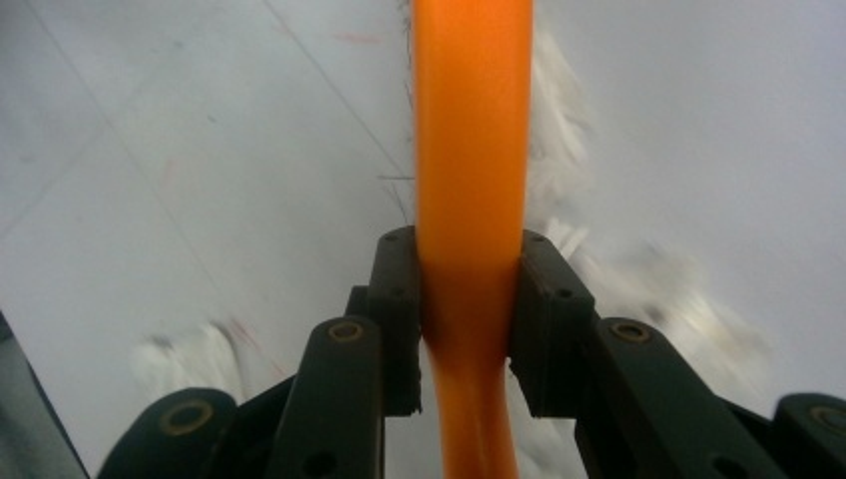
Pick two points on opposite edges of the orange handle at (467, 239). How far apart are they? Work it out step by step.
True size ≈ 2.1 cm
Opposite edges: (418, 239), (519, 239)
Apparent size = 519 − 418 = 101 px
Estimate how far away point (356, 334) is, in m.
0.071
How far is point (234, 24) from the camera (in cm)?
18.2
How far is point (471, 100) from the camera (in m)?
0.079
